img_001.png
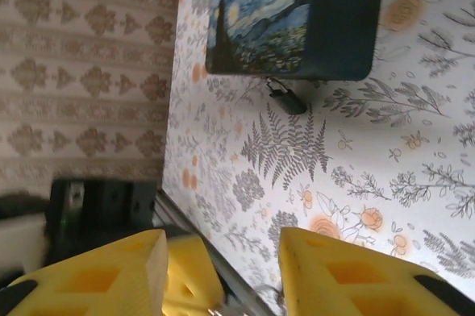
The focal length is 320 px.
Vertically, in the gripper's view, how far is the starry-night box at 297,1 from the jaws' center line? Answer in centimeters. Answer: 5.5 centimetres up
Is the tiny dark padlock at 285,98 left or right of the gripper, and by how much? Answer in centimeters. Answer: 6.6 centimetres right
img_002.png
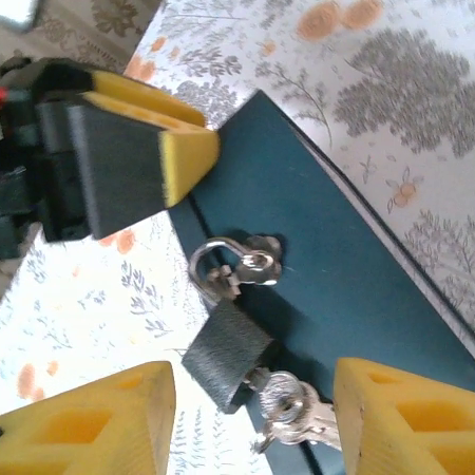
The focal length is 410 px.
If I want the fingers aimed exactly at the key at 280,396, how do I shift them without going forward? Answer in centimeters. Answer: 0.9 centimetres right, then 3.9 centimetres down
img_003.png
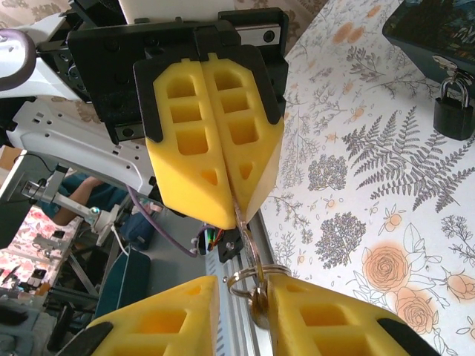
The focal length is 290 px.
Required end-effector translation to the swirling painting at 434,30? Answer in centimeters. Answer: 14.9 centimetres right, then 8.2 centimetres up, then 17.6 centimetres forward
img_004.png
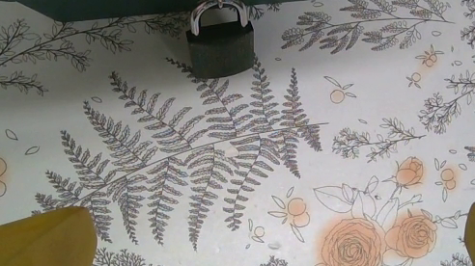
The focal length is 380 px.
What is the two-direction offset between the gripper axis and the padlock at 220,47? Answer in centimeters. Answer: 2.7 centimetres left, then 0.9 centimetres up
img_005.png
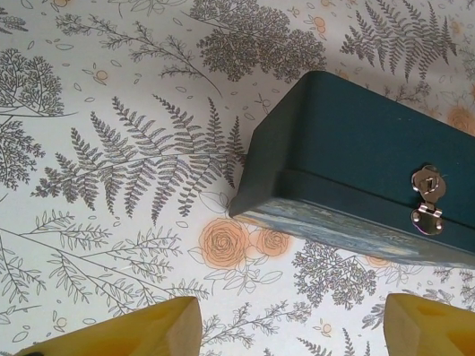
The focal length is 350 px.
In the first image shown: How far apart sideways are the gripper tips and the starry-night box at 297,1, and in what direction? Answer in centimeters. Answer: 5.7 centimetres right
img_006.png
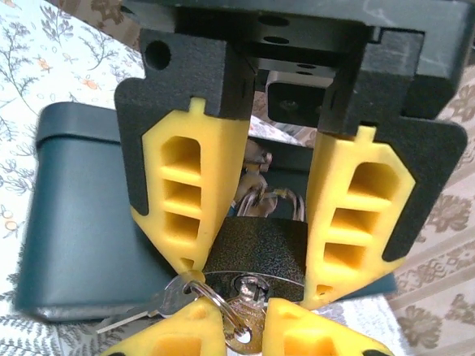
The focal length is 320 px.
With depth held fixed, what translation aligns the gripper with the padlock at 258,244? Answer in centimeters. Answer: 0.5 centimetres right, then 1.7 centimetres up
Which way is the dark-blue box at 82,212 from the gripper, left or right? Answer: left
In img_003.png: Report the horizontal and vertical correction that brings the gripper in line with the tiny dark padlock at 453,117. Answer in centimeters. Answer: 17.3 centimetres right, then 1.8 centimetres up
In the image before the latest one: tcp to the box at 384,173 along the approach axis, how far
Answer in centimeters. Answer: around 10.6 centimetres
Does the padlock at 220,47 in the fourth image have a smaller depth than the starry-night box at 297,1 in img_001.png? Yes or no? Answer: yes
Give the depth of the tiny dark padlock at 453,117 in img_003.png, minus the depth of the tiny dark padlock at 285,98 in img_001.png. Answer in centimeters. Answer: -8.1 centimetres
